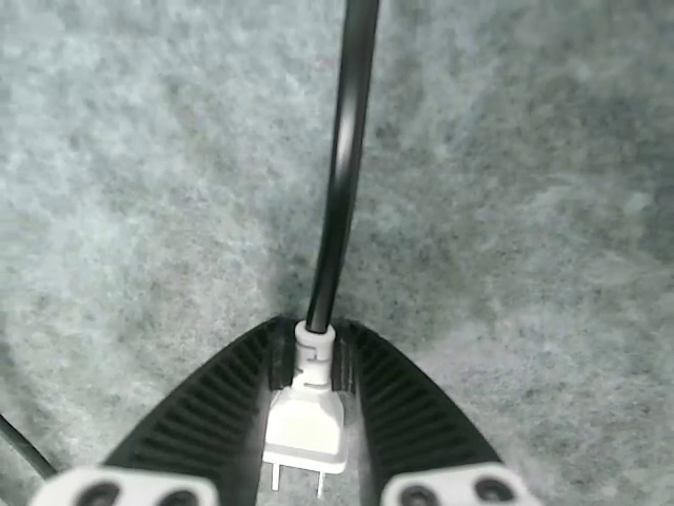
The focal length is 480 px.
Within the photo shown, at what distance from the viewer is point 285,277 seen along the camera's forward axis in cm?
11.7

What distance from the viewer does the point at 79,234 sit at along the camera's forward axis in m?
0.112

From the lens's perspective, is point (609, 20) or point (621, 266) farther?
point (621, 266)

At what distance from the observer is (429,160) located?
104 mm

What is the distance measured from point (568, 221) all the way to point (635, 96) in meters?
0.029

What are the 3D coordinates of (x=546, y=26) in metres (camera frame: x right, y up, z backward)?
(0.042, 0.043, -0.093)

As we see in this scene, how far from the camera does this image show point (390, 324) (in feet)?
0.401

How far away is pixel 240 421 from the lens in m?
0.092

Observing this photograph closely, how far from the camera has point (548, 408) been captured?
133mm

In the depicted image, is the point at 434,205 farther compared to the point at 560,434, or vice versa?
the point at 560,434

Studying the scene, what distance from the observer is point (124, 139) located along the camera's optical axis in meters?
0.103

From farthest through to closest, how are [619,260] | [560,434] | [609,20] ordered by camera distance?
1. [560,434]
2. [619,260]
3. [609,20]

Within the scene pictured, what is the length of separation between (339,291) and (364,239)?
0.049 feet

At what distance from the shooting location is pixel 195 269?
116mm

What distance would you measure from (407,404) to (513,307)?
42mm

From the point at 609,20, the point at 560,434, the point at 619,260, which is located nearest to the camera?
the point at 609,20

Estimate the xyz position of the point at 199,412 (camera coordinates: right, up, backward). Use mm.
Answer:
(-25, -32, -92)

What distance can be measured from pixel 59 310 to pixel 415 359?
3.62 inches

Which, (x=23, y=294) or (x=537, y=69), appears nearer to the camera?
(x=537, y=69)

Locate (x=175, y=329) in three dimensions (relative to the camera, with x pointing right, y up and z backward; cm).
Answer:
(-4.0, -2.1, -12.3)

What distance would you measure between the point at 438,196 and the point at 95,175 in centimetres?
7.7

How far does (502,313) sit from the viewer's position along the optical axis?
0.396ft

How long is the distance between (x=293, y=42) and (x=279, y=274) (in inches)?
2.05
